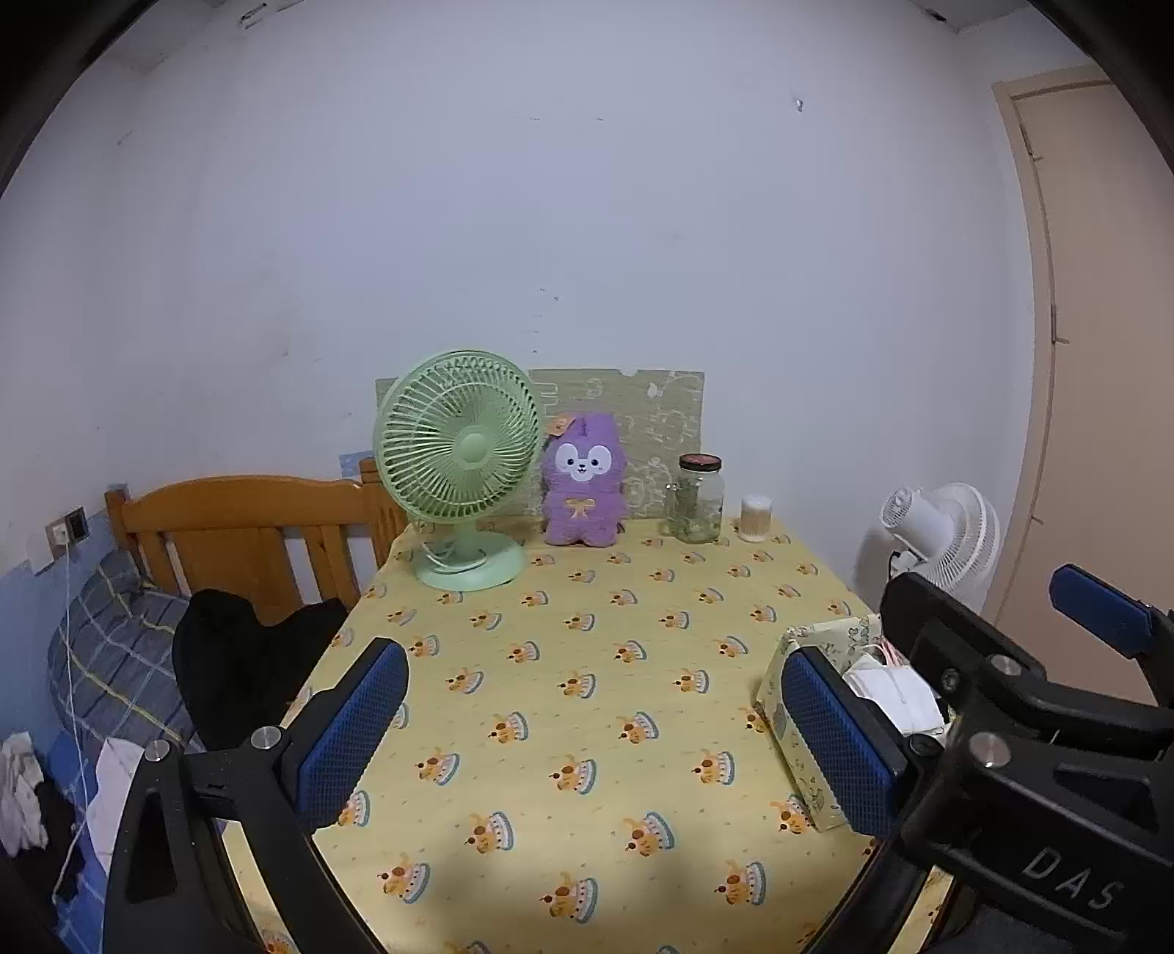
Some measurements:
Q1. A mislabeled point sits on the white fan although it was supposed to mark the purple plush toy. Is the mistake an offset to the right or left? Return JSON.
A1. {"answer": "right"}

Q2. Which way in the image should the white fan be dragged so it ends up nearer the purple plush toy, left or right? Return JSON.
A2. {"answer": "left"}

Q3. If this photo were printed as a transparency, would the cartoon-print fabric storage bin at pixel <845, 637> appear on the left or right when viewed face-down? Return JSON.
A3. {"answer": "left"}

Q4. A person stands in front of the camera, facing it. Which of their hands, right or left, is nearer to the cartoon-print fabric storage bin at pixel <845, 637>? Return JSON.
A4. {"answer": "left"}

